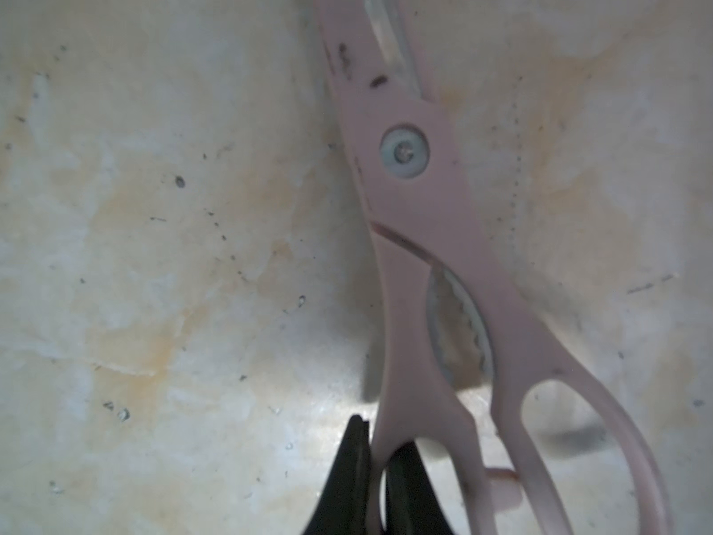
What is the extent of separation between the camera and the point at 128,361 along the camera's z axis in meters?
0.112

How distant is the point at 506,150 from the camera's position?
0.081 m

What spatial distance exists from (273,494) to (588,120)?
0.514 ft

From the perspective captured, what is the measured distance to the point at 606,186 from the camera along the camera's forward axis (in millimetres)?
80

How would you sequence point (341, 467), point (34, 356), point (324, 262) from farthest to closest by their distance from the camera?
point (34, 356)
point (324, 262)
point (341, 467)

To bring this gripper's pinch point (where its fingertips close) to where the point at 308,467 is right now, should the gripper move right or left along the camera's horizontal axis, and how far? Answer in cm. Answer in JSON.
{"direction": "left", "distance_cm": 2.0}

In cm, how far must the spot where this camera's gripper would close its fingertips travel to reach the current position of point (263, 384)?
3.9

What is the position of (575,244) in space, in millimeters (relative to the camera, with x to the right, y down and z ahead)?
(62, -6, 84)

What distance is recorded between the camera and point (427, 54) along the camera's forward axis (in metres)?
0.078

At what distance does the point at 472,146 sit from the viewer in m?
0.082

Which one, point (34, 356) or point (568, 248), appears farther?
point (34, 356)

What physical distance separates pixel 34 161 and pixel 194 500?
0.424 ft

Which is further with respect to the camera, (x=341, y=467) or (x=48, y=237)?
(x=48, y=237)

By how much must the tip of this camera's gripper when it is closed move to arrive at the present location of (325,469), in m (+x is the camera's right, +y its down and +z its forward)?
(-0.014, 0.021, 0.017)

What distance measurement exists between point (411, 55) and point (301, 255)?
6.0 centimetres

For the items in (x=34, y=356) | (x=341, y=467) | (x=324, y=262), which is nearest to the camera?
(x=341, y=467)

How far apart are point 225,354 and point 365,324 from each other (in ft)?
0.168

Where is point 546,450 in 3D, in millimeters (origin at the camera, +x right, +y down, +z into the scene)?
(62, 56, 98)

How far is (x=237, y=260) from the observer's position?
0.321 ft

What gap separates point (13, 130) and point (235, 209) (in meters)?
0.075

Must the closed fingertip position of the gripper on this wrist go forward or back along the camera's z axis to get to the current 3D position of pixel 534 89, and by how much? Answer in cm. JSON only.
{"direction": "back", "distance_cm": 1.9}

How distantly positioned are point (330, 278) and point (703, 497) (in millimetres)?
138

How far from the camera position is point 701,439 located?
9.2cm

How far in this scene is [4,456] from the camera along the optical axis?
0.427 ft

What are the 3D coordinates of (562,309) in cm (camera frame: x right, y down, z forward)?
(6.1, 1.2, 8.8)

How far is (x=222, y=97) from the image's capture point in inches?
3.42
